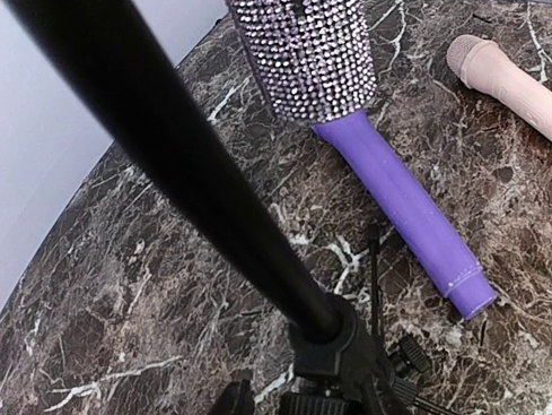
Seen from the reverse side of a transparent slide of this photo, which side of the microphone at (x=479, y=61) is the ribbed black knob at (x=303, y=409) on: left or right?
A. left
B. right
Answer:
B
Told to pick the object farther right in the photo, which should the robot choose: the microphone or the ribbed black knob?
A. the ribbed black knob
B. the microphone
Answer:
B
